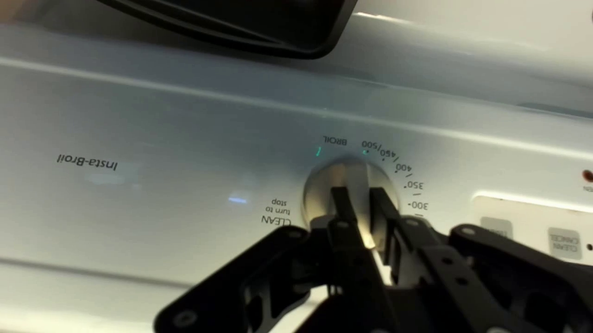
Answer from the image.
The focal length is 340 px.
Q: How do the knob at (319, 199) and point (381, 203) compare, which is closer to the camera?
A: Point (381, 203)
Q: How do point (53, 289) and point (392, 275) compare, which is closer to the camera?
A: Point (392, 275)
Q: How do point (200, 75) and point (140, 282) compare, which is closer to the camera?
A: Point (140, 282)
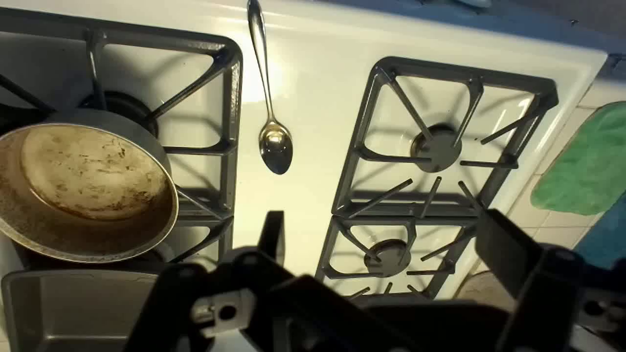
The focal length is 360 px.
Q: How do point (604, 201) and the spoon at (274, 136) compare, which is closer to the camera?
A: The spoon at (274, 136)
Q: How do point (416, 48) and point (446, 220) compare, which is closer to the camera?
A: Point (416, 48)
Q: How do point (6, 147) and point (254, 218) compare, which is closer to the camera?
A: Point (6, 147)
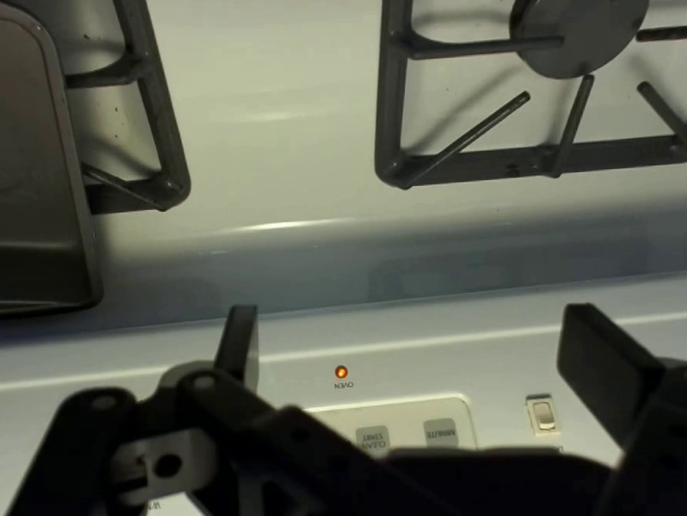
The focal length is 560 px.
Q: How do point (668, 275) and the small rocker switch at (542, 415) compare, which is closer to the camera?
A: The small rocker switch at (542, 415)
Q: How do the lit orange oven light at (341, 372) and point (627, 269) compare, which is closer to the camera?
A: The lit orange oven light at (341, 372)
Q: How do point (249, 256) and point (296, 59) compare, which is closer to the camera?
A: Point (296, 59)
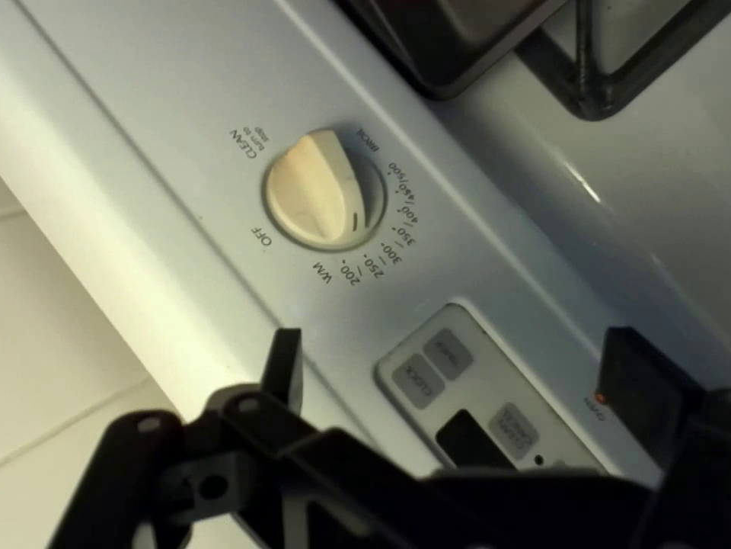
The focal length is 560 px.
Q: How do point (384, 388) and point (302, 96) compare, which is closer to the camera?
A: Point (384, 388)
